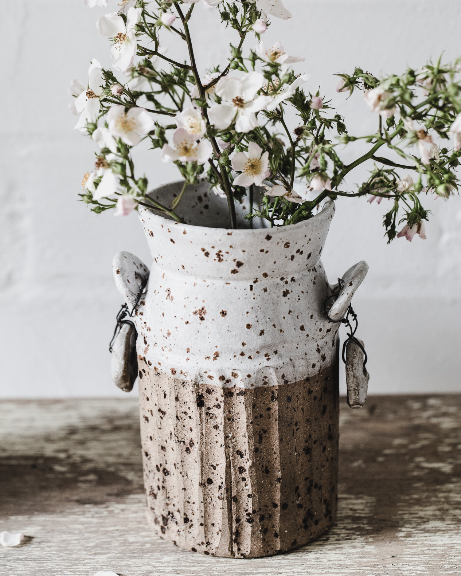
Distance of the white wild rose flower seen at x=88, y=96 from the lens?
54.2cm

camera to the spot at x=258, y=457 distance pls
58.5cm

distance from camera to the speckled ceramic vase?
56.9cm

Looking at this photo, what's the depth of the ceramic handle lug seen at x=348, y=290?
57.7cm

